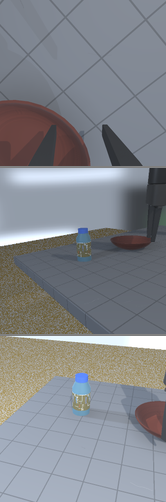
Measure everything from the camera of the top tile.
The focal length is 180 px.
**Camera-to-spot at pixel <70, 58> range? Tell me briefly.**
It's 7.7 inches away.

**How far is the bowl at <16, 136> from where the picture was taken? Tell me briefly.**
It's roughly 8.5 inches from the lens.

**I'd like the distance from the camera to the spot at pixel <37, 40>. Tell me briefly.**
About 7.5 inches.

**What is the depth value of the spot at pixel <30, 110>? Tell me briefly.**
Maybe 7.8 inches.

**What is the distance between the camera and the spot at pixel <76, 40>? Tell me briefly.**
About 7.5 inches from the camera.

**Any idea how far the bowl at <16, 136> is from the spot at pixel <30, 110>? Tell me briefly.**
1.8 inches

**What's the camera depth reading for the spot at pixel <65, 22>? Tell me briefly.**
That's 7.3 inches.

